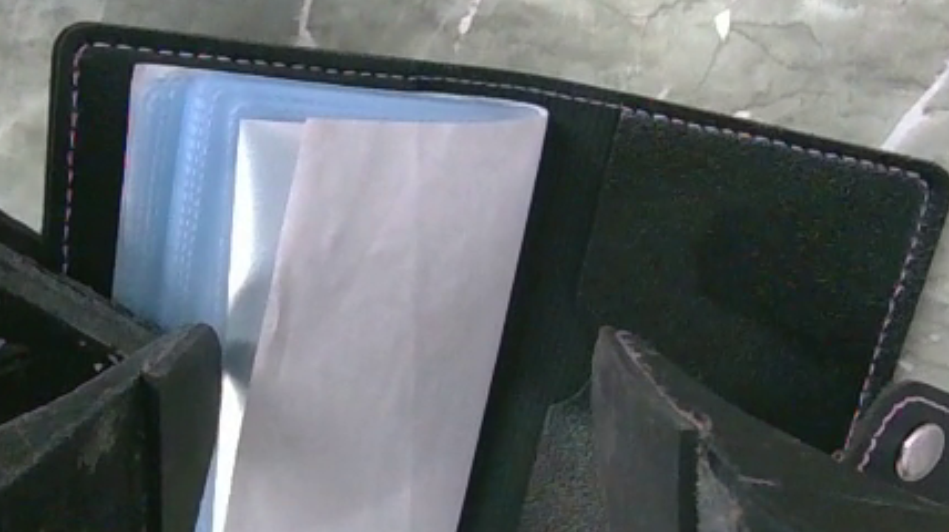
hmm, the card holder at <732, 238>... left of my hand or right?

Right

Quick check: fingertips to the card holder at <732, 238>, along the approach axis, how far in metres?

0.03 m

